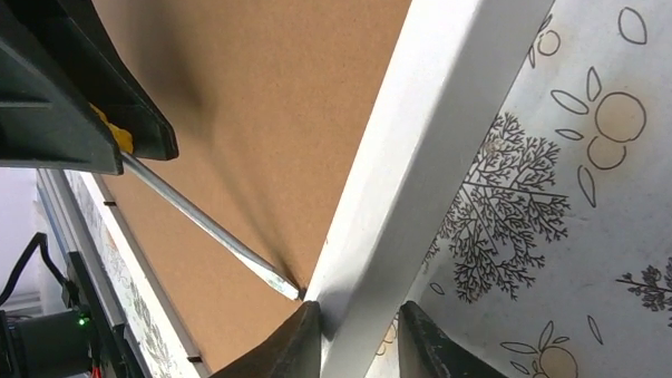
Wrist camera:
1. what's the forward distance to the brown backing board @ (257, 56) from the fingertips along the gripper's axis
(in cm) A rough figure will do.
Around 7cm
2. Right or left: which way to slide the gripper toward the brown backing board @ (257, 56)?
Left
